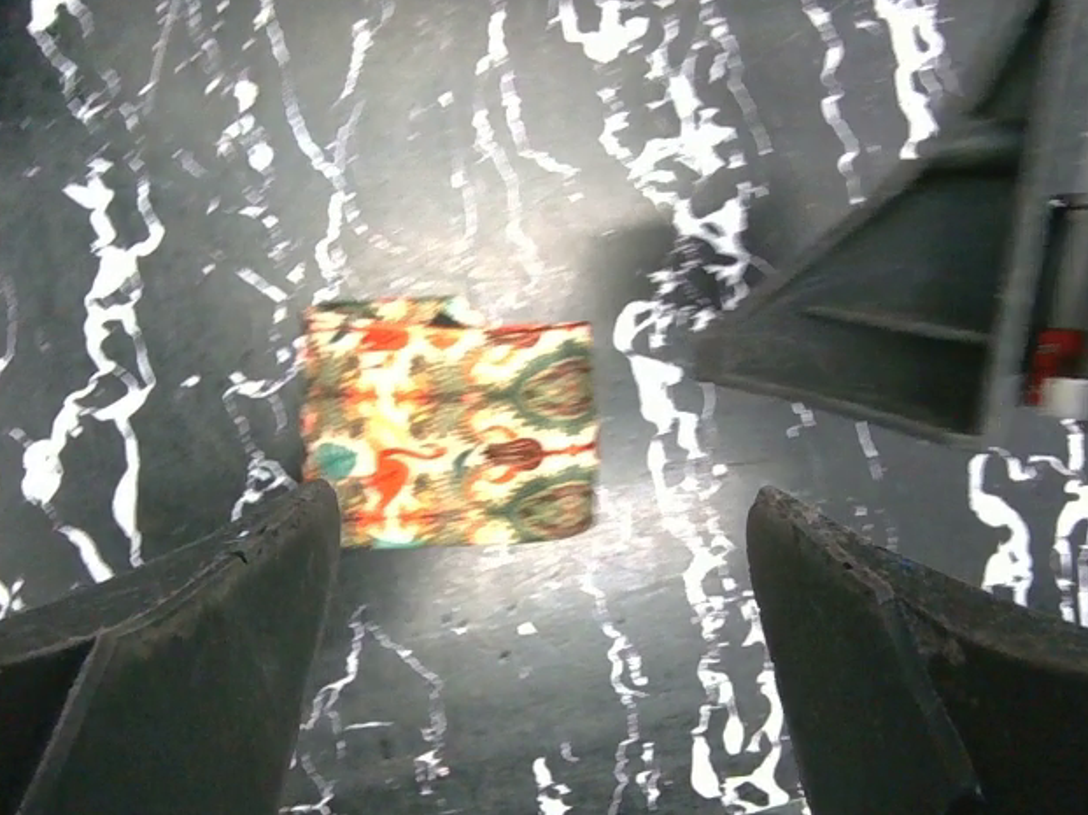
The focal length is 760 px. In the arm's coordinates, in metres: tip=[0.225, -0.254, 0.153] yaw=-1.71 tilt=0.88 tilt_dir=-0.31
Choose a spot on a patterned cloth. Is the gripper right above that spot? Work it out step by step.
Patterned cloth: at (449, 409)
Where the gripper would land: (487, 466)
Error right in the picture ~ -0.012 m
Error up in the picture ~ 0.018 m
Picture right, in the arm's axes = (cos(yaw), sin(yaw)) = (cos(-1.71), sin(-1.71)) = (-0.139, -0.990)
Picture up, in the arm's axes = (-sin(yaw), cos(yaw)) = (0.990, -0.139)
Move = error right * picture right + error up * picture up = -0.012 * (-0.139, -0.990) + 0.018 * (0.990, -0.139) = (0.019, 0.009) m
New position = tip + move = (0.225, -0.254) + (0.019, 0.009) = (0.244, -0.245) m
Distance to move = sqrt(0.019**2 + 0.009**2) = 0.021 m
Lined up (within 0.02 m)? 0.021 >= 0.02, so no
